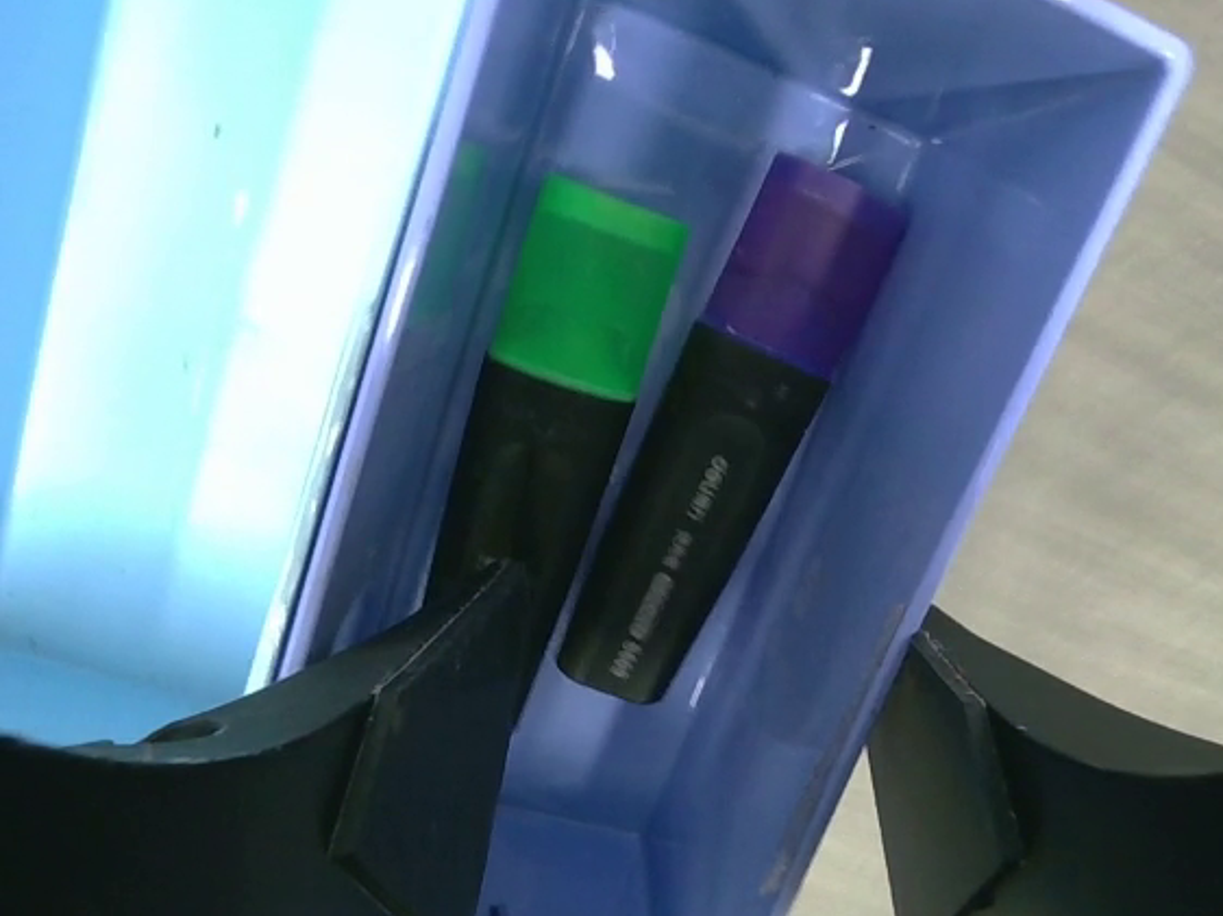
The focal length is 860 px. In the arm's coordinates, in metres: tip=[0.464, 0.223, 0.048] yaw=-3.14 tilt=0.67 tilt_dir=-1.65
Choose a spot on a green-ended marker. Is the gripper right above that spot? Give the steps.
Green-ended marker: pixel (597, 262)
Spot straight below the gripper: (682, 578)
Gap right in the picture ≈ -0.014 m
Gap up in the picture ≈ 0.055 m
Picture right, in the arm's axes = (cos(yaw), sin(yaw)) = (cos(-3.14), sin(-3.14)) = (-1.000, -0.002)
Picture up, in the arm's axes = (-sin(yaw), cos(yaw)) = (0.002, -1.000)
Move = gap right * picture right + gap up * picture up = -0.014 * (-1.000, -0.002) + 0.055 * (0.002, -1.000) = (0.014, -0.055) m
Goal = tip + move = (0.464, 0.223) + (0.014, -0.055) = (0.478, 0.168) m
Distance to move = sqrt(0.014^2 + (-0.055)^2) = 0.057 m
Lined up (within 0.02 m)? 0.057 >= 0.02, so no
